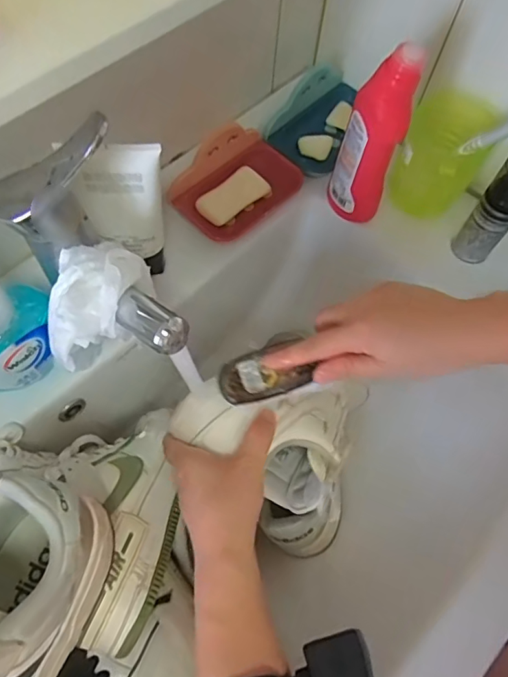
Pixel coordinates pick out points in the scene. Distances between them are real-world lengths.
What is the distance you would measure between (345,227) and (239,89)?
207 mm

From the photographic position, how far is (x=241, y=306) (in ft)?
1.990

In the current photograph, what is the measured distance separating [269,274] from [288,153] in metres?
0.140

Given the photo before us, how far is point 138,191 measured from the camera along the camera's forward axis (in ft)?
1.292

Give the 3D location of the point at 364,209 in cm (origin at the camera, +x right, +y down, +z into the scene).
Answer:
(11.5, -13.6, 52.9)

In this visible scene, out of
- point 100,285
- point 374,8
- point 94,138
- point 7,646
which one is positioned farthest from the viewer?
point 374,8

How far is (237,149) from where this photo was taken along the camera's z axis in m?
0.528

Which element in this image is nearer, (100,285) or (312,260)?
(100,285)

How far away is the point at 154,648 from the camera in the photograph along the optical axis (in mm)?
398

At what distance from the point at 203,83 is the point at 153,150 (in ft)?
0.856

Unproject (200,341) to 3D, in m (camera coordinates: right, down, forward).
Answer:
(-0.064, 0.003, 0.600)

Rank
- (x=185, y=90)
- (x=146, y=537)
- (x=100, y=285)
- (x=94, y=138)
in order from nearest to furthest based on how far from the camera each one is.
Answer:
(x=94, y=138)
(x=100, y=285)
(x=146, y=537)
(x=185, y=90)

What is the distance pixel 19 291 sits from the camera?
40.7 centimetres

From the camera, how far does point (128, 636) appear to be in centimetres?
36.3

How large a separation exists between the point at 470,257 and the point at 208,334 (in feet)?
0.980

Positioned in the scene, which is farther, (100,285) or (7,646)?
(100,285)

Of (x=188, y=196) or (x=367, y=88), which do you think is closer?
(x=367, y=88)

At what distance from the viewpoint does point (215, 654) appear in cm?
26.6

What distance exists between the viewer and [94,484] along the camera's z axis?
1.331 ft

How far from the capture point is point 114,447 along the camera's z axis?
0.468 meters

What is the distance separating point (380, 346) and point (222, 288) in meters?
0.287

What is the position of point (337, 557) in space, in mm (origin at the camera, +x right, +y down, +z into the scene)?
(83, 218, 514)

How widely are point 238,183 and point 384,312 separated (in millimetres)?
267
